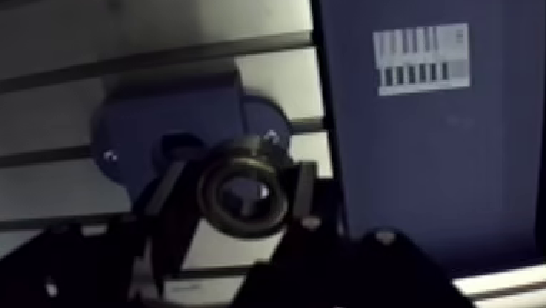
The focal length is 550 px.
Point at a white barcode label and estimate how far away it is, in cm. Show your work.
Pixel: (420, 52)
Edges: (376, 63), (469, 55)
Span in the image = √((469 - 376)² + (63 - 55)²) = 93 px
Real span ≈ 5.0 cm
Distance from the camera = focal length × real span / span in the image = 550 × 5.0 / 93 = 29.6 cm
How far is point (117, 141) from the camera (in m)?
0.278
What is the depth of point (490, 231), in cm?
33.9
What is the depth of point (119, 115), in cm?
27.3
